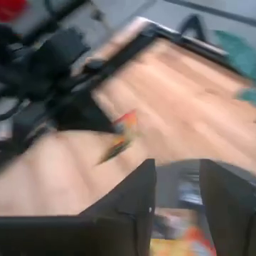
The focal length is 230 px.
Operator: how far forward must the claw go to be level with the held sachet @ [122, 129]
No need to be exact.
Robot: 20 cm
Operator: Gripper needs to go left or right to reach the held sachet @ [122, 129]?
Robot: Left
